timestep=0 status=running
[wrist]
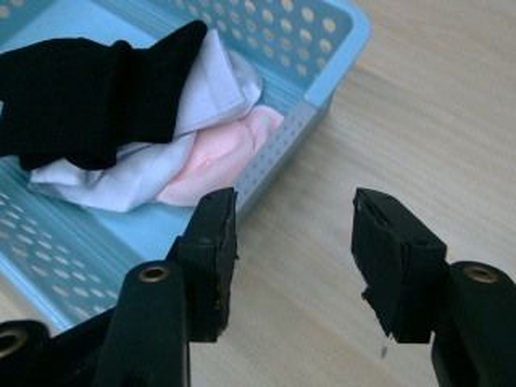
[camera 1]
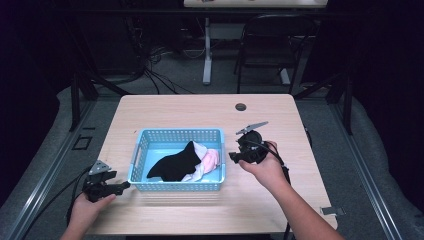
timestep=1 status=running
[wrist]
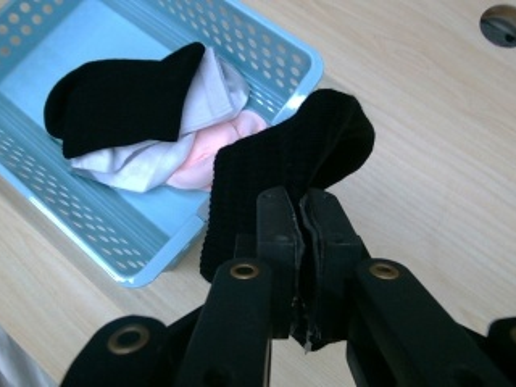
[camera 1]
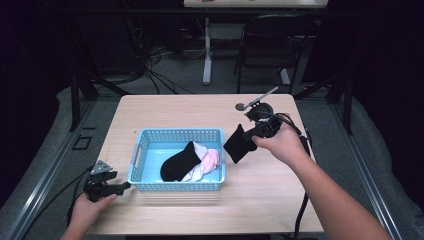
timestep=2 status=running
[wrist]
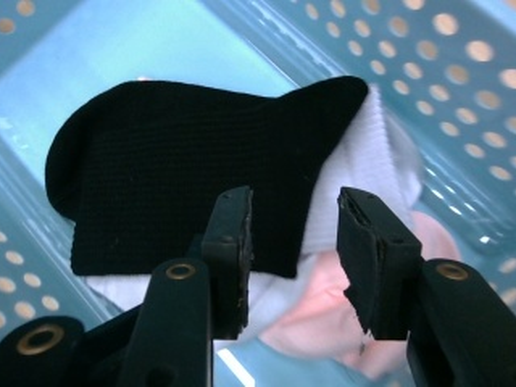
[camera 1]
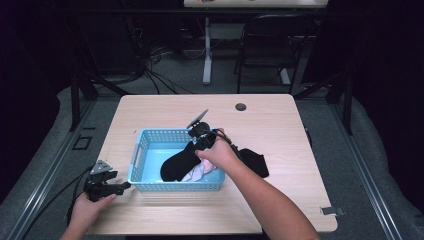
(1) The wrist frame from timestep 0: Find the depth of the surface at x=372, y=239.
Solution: Roughly 8.5 centimetres.
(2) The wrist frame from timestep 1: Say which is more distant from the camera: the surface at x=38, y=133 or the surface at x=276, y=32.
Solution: The more distant is the surface at x=38, y=133.
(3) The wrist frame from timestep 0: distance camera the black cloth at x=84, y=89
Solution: That's 22.9 centimetres.
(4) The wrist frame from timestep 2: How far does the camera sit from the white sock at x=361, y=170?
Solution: I'd estimate 15.6 centimetres.
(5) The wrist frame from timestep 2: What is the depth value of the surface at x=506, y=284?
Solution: Close to 14.2 centimetres.
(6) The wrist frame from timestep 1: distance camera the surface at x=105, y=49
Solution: Roughly 36.2 centimetres.
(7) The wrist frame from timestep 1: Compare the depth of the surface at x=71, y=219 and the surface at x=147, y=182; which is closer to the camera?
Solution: The surface at x=71, y=219 is closer to the camera.
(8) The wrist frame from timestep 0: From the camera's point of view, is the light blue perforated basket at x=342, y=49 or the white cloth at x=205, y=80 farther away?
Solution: The white cloth, it's more distant.
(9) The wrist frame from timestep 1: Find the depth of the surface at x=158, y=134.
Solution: 29.8 centimetres.
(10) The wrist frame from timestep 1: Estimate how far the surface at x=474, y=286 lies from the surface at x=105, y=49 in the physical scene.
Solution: 41.3 centimetres or so.
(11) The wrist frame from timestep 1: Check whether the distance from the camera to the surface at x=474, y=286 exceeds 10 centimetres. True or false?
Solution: True.
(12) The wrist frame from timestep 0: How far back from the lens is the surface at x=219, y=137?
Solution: It's roughly 24.3 centimetres from the lens.
